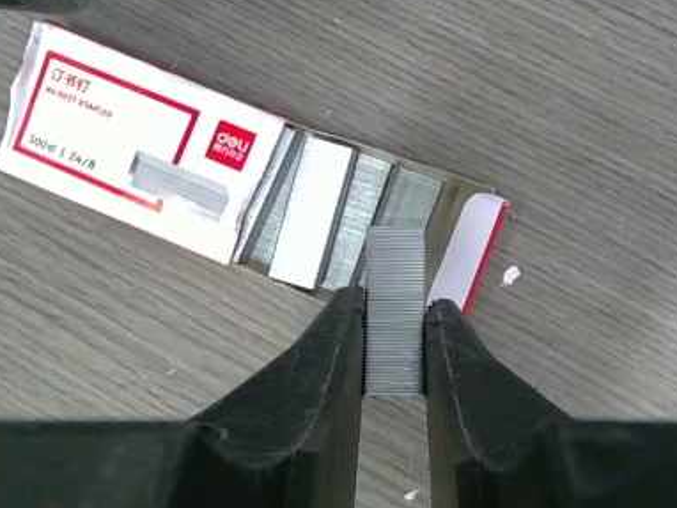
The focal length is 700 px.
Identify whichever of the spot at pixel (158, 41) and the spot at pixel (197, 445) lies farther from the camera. the spot at pixel (158, 41)
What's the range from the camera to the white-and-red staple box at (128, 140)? 173 millimetres
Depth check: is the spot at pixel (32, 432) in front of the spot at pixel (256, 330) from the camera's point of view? yes
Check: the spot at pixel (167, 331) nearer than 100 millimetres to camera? no
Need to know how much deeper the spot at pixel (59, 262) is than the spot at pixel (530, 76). 26 millimetres
